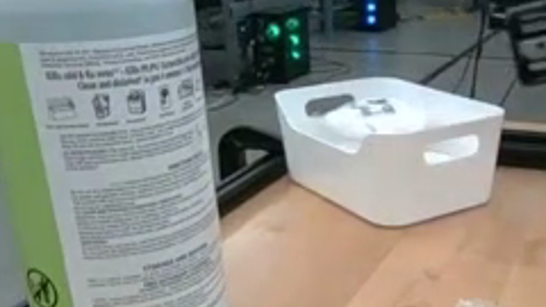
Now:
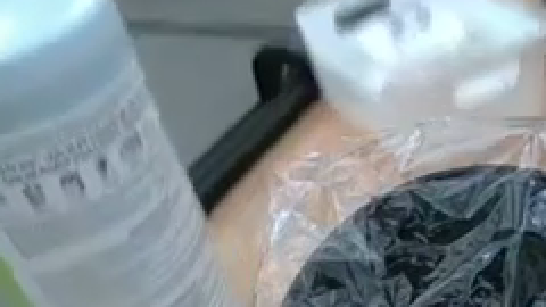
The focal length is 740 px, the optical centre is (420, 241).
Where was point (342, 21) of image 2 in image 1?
[312, 109]
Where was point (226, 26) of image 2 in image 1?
hidden
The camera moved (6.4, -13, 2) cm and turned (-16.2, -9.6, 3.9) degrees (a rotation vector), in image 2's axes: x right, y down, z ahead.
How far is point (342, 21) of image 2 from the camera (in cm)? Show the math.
Match in image 1: (312, 109)
Lens distortion: small
With the camera's turn undone = (312, 109) rotated by (16.2, 9.6, -3.9) degrees = (416, -118)
Shift in y = -118 − 21 = -139 px
Pixels from centre = -118 − 241 = -359 px
Depth = (focal length × move down − pixels from centre × move ahead) / shift = (740 × (-13) − (-359) × 2) / (-139) = (-9620 − (-718)) / (-139) = -8902 / (-139) = 64.0 cm
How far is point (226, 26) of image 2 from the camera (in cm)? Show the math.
Match in image 1: hidden, so can't triangulate
Depth by eye ≈ 313.0 cm
